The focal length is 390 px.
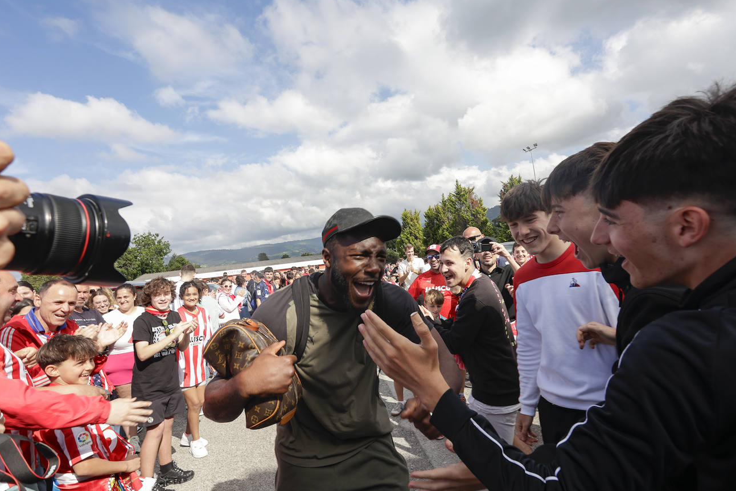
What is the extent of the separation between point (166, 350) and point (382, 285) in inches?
144

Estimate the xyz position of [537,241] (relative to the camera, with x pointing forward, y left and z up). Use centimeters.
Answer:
(305, -135, 3)

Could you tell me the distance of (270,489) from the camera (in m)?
4.27

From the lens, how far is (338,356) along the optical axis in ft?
7.86

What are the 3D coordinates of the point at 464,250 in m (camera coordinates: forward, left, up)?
(4.24, -1.06, -0.06)

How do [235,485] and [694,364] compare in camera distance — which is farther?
[235,485]

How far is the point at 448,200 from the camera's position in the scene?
60.6m

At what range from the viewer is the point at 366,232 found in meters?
2.43

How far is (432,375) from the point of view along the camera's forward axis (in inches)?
52.6

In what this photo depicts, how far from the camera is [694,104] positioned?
1.14 m

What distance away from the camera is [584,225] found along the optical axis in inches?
86.1

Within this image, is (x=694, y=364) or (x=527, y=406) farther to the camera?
(x=527, y=406)

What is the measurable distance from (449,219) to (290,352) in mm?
60035

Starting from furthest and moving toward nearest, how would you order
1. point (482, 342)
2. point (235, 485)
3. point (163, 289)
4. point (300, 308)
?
point (163, 289) > point (235, 485) > point (482, 342) > point (300, 308)

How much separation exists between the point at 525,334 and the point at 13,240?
3020 mm

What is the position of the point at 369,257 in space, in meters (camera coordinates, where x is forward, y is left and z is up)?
(2.38, -0.01, -0.08)

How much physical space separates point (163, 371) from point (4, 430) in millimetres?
3011

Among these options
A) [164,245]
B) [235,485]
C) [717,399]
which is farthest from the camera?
[164,245]

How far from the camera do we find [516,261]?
697 centimetres

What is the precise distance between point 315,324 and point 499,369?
2023 mm

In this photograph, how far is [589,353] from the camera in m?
2.45

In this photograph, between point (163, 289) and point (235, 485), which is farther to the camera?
point (163, 289)

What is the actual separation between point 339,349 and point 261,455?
12.1 feet
